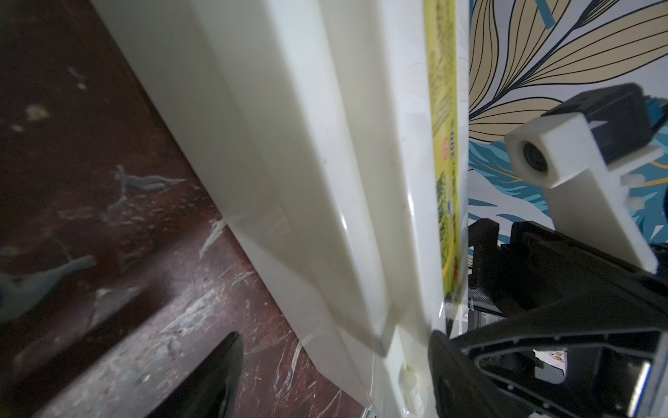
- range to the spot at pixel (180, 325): 11.1 centimeters.
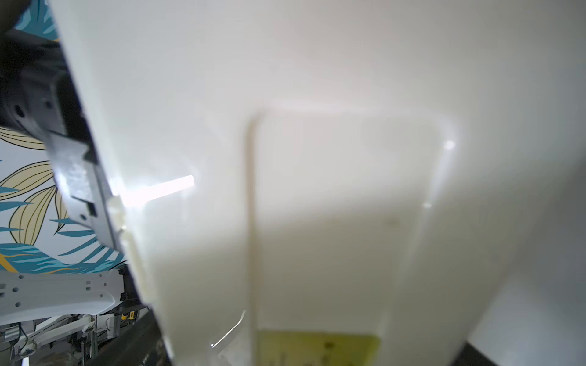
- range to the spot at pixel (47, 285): 30.8 centimeters.
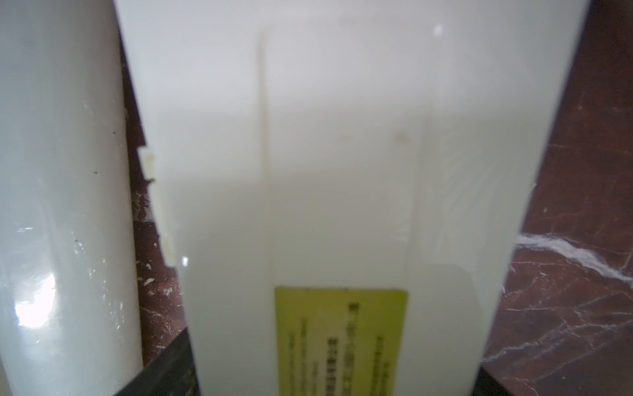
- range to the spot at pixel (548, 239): 14.6 centimeters.
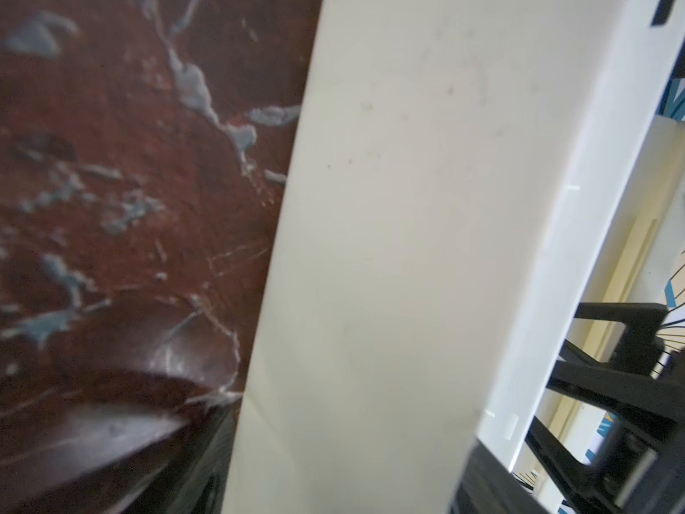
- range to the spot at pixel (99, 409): 6.7 centimeters.
